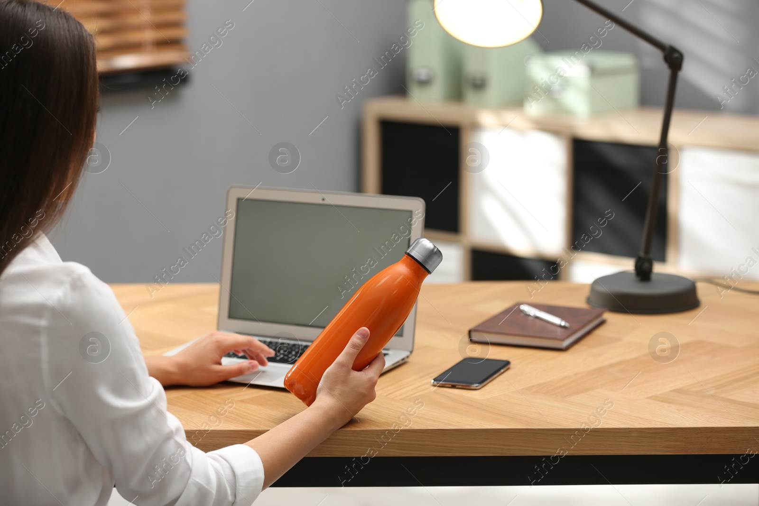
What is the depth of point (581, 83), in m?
4.706
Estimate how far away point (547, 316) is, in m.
3.031
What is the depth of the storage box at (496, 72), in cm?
496.4
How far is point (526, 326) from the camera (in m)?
2.996
